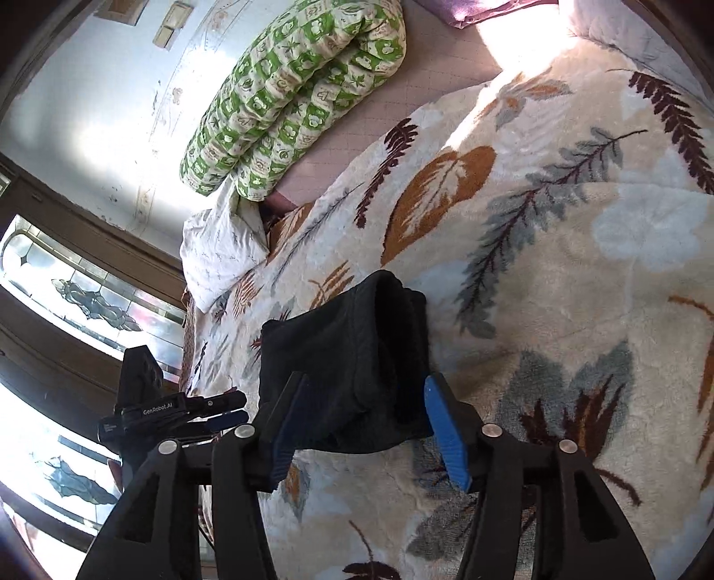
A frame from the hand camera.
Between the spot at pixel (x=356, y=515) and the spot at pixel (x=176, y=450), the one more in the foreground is the spot at pixel (x=176, y=450).
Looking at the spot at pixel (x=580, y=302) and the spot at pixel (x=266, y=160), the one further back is the spot at pixel (x=266, y=160).
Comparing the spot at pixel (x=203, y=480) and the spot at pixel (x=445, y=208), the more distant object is the spot at pixel (x=445, y=208).
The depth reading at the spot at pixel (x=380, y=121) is 38.5cm.
